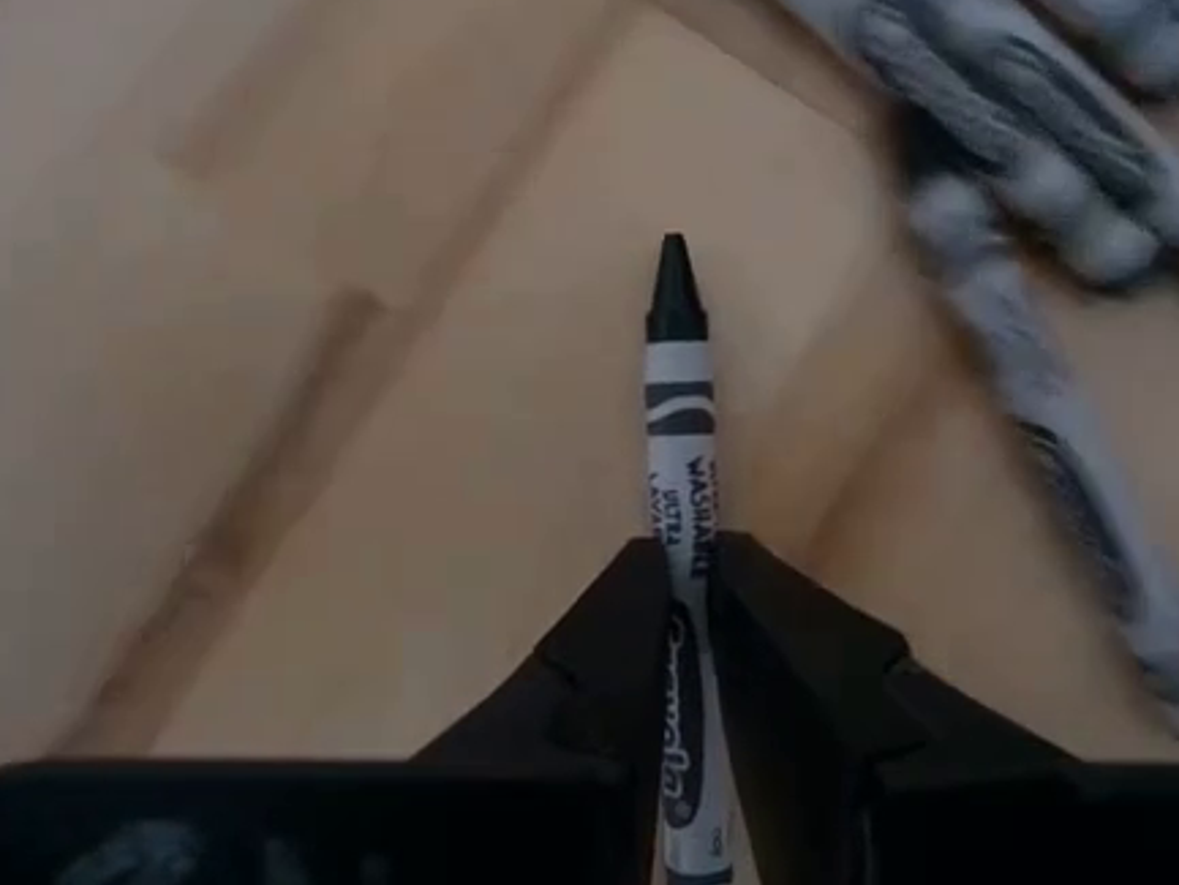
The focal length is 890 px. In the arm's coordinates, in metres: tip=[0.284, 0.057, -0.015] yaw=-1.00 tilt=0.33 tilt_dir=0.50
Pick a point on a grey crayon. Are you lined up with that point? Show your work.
Grey crayon: pixel (951, 216)
Where the gripper would land: (708, 587)
Error right in the image ≈ 0.025 m
Error up in the image ≈ 0.042 m
Image right, in the arm's axes = (cos(yaw), sin(yaw)) = (cos(-1.00), sin(-1.00)) = (0.540, -0.841)
Image up, in the arm's axes = (-sin(yaw), cos(yaw)) = (0.841, 0.540)
Move = error right × image right + error up × image up = 0.025 × (0.540, -0.841) + 0.042 × (0.841, 0.540) = (0.049, 0.002) m
Goal = tip + move = (0.284, 0.057) + (0.049, 0.002) = (0.333, 0.059) m
Length of the move = √(0.049² + 0.002²) = 0.049 m
Lined up (within 0.02 m)? 0.049 ≥ 0.02, so no
